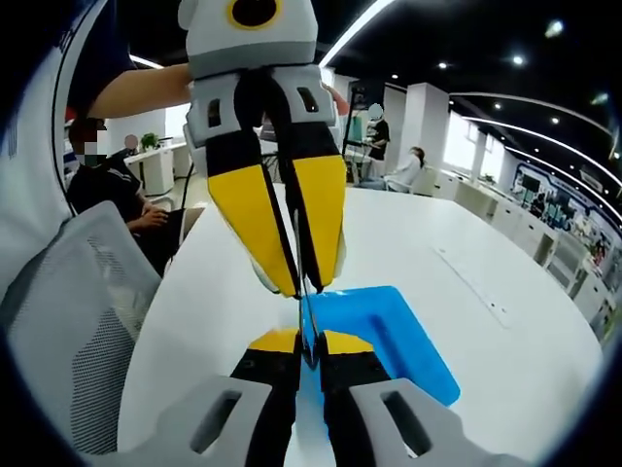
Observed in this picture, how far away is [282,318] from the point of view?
250 mm

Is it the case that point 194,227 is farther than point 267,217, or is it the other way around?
point 194,227

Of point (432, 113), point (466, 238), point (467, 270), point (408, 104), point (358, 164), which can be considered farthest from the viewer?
point (408, 104)

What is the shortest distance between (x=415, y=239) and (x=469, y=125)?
218.89 inches

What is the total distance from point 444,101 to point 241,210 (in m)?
5.000

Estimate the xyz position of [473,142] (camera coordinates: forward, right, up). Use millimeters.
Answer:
(3677, 4179, 2479)

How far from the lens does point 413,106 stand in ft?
10.915

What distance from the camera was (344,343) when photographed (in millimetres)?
88

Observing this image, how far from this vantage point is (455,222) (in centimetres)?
65.5

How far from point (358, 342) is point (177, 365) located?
208 millimetres

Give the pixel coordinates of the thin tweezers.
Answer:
(308, 316)

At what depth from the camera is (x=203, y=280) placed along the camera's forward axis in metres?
0.285

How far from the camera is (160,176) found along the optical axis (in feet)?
8.286

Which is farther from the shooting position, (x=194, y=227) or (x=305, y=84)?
(x=194, y=227)

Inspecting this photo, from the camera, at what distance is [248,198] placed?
66 millimetres

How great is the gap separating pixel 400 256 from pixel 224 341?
365 mm

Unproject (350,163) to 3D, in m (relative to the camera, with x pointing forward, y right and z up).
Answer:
(2.310, 0.446, 0.881)

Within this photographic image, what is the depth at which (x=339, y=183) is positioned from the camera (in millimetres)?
74
